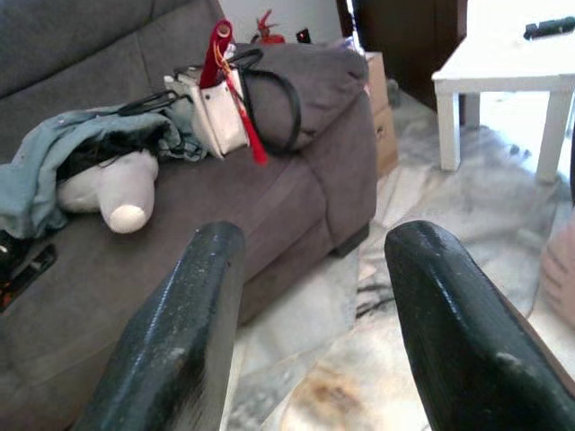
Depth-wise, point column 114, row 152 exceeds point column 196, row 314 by 70 cm.
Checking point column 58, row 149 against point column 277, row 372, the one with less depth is point column 58, row 149.
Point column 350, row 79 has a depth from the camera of 76 cm.
